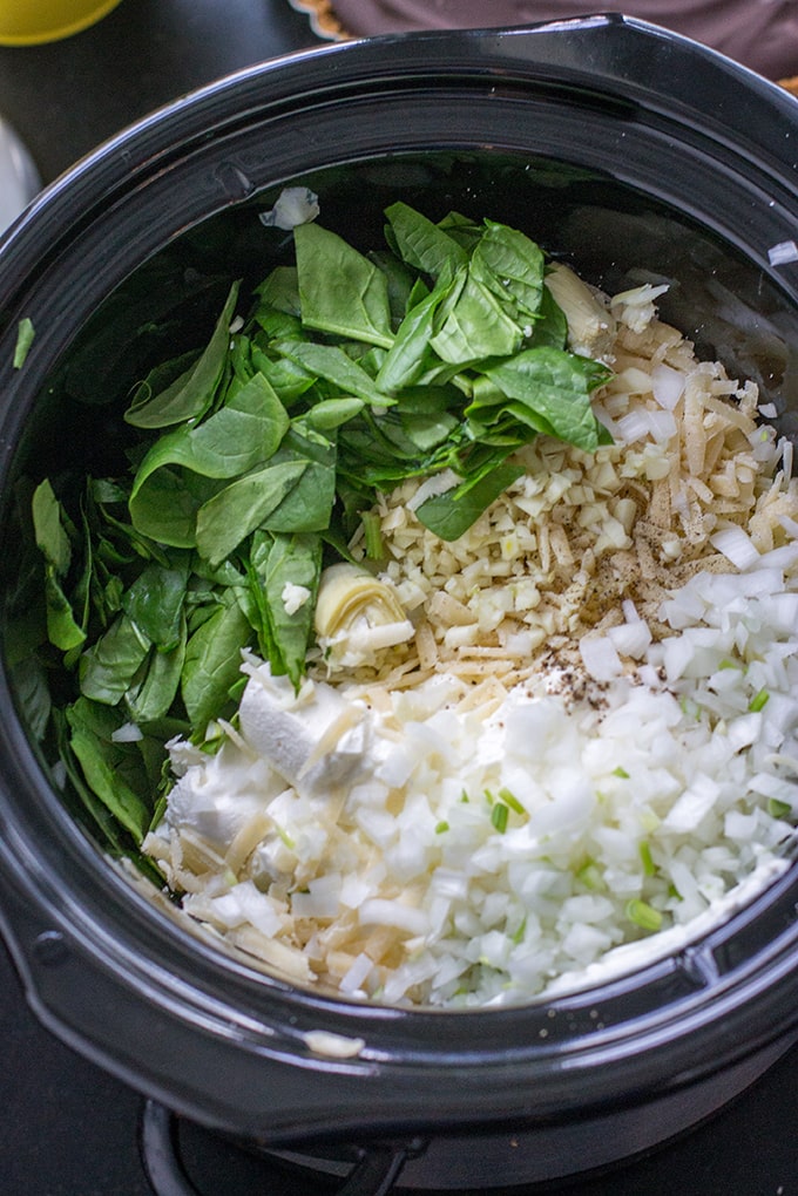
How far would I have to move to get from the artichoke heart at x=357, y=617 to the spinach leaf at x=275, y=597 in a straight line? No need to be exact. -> Roughly 1 inch in a straight line.
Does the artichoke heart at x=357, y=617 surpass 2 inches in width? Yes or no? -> no
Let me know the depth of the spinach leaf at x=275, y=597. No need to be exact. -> Around 19 inches.
